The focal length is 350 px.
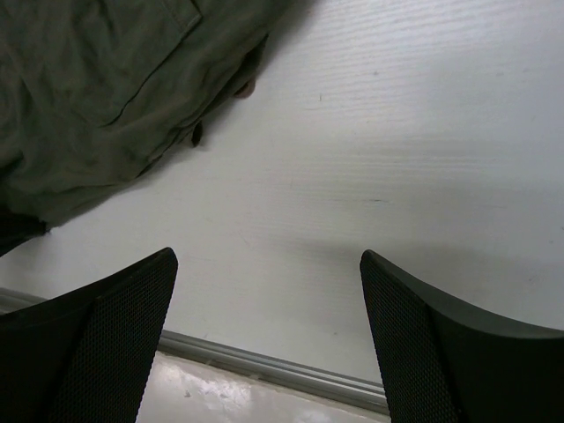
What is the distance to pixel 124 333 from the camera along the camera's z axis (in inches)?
3.96

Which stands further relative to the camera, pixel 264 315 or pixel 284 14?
pixel 264 315

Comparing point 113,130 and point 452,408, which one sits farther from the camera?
point 113,130

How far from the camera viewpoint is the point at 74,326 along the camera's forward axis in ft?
0.250

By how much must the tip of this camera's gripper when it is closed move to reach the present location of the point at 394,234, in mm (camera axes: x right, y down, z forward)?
(83, -4, 88)

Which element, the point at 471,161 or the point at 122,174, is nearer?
the point at 471,161

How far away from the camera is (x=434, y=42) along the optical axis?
0.632ft

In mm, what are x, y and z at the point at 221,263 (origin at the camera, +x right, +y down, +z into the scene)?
(-54, 41, 310)

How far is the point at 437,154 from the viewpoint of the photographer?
8.28 inches

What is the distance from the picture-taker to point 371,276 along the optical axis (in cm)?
13.2

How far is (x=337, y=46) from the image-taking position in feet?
0.702

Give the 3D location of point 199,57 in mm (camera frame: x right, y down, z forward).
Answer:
(-52, -100, 215)

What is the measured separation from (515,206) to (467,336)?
0.175 metres

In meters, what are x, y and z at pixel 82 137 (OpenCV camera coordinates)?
(-0.176, -0.070, 0.302)

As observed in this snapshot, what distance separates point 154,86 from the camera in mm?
241

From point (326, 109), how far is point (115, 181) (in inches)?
7.38

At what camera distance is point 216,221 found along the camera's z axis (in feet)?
0.974

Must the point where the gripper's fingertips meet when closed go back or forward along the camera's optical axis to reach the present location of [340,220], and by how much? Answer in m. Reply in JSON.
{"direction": "forward", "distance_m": 0.101}

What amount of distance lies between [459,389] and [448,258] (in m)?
0.177

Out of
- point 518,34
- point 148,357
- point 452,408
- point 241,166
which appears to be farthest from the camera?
point 241,166

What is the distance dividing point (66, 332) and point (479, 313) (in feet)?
0.309

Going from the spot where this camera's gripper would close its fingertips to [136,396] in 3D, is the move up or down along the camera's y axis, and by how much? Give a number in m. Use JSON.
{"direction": "down", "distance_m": 0.041}

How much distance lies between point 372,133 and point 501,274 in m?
0.122

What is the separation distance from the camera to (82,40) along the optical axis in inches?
9.85

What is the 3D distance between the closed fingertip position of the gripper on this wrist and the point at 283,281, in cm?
14.4

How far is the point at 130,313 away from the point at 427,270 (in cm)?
19.6

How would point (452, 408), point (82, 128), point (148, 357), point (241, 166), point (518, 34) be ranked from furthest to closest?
point (82, 128)
point (241, 166)
point (518, 34)
point (148, 357)
point (452, 408)
